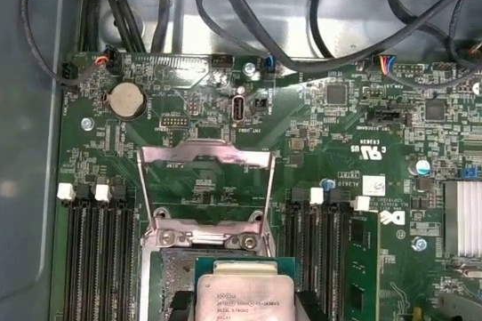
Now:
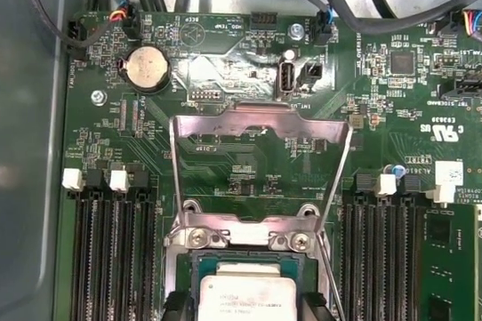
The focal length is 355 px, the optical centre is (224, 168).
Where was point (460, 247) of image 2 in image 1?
[369, 246]
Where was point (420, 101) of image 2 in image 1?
[350, 126]
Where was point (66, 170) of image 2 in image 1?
[60, 184]
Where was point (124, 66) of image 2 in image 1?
[108, 98]
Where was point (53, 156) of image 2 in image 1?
[50, 172]
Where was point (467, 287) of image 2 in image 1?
[373, 277]
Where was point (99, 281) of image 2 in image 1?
[87, 273]
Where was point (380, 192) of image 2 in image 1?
[311, 202]
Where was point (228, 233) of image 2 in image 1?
[191, 234]
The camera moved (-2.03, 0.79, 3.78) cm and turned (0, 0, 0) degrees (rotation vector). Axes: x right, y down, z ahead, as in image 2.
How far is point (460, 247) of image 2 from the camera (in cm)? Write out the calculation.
Same point in image 1: (369, 246)
Lens distortion: small
Without the rotation = (369, 246) rotated by (0, 0, 0) degrees = (369, 246)
Parallax in x = 369 - 460 = -91 px
Pixels from centre = 369 - 224 = 145 px
Depth = (focal length · move right - pixels from centre · move ahead) / parallax = (355 · (-2.03) - 145 · 3.78) / (-91) = (-720.65 - 548.1) / (-91) = -1268.75 / (-91) = 13.9 cm
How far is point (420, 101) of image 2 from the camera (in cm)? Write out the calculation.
Same point in image 1: (350, 126)
Lens distortion: small
Without the rotation = (350, 126) rotated by (0, 0, 0) degrees = (350, 126)
Parallax in x = 350 - 420 = -70 px
Pixels from centre = 350 - 224 = 126 px
Depth = (focal length · move right - pixels from centre · move ahead) / parallax = (355 · (-2.03) - 126 · 3.78) / (-70) = (-720.65 - 476.28) / (-70) = -1196.93 / (-70) = 17.1 cm
